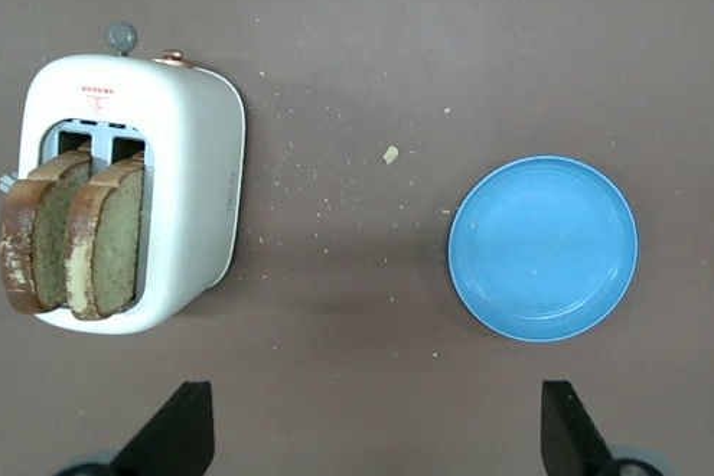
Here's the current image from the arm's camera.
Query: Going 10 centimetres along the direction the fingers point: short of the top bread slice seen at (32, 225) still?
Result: yes
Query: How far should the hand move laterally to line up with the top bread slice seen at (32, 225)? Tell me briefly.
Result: 24.1 centimetres left to line up with the top bread slice seen at (32, 225).
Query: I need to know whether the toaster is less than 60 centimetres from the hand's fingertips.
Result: yes
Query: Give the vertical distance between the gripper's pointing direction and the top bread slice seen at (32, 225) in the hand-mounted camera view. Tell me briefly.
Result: The top bread slice seen at (32, 225) is 1.6 centimetres up.
